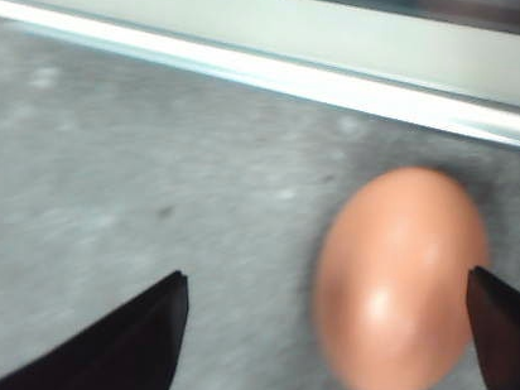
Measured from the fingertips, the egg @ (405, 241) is 1 inch away.
